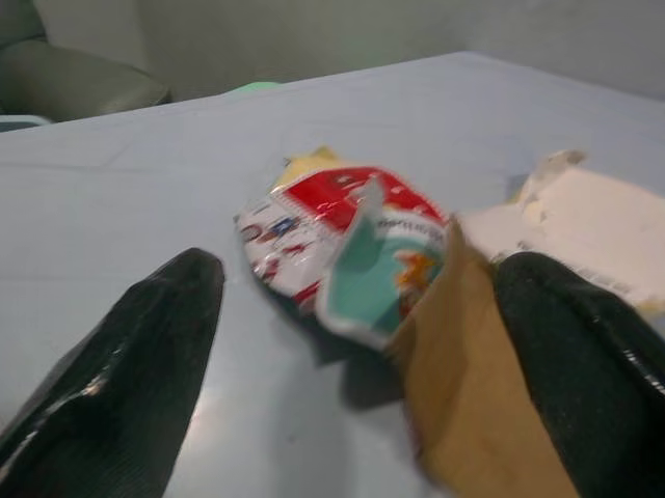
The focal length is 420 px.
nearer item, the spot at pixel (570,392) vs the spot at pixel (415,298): The spot at pixel (570,392).
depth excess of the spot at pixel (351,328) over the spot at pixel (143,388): 9.9 centimeters.
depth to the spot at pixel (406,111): 44.1 centimeters.
